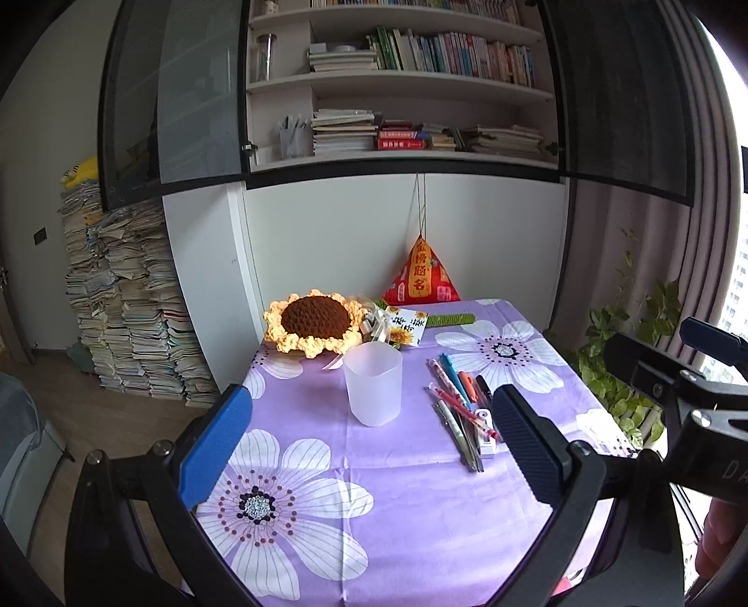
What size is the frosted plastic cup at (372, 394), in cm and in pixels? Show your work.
True size ≈ 11.7 cm
Edges: (372, 342), (372, 426)
Size in pixels = 426 - 342 = 84 px
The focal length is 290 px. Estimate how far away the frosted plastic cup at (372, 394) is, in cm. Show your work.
Depth = focal length * true size / size in pixels = 290 * 11.7 / 84 = 40.4 cm
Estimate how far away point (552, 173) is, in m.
0.781
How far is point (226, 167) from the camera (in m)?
0.664
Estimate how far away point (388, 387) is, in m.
0.348
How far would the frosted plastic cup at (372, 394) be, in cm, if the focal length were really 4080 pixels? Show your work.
Depth = focal length * true size / size in pixels = 4080 * 11.7 / 84 = 568.3 cm
